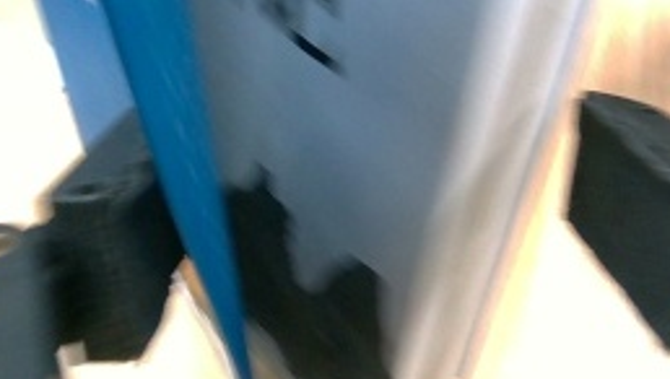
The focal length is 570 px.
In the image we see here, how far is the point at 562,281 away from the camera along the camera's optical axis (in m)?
0.23

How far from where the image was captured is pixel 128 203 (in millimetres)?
74

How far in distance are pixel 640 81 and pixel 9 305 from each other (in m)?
0.34

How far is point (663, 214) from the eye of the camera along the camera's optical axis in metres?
0.07

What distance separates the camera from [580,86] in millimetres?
309

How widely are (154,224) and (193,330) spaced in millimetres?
144

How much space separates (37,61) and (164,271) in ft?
0.97

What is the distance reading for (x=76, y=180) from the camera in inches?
2.94

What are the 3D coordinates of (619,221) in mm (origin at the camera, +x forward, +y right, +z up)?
(84, 43, -5)

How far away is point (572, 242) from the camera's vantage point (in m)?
0.24

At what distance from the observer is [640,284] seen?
0.264ft

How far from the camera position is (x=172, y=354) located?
0.21m

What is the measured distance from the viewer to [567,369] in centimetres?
20.1

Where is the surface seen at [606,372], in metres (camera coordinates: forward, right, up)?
(0.200, 0.096, -0.064)

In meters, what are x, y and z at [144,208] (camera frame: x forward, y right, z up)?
(0.078, -0.026, -0.003)
